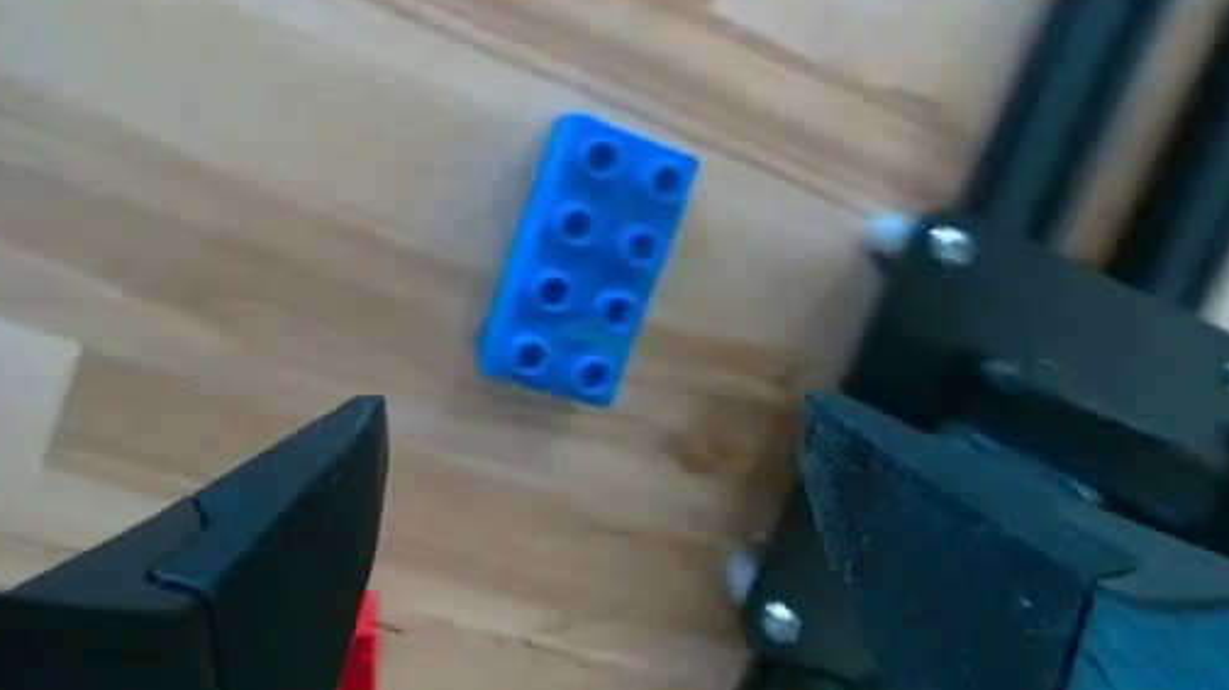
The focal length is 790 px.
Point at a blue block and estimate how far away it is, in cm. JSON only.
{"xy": [613, 186], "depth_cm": 18.5}
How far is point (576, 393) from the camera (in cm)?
19.2
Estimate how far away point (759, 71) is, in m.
0.21
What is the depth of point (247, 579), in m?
0.07
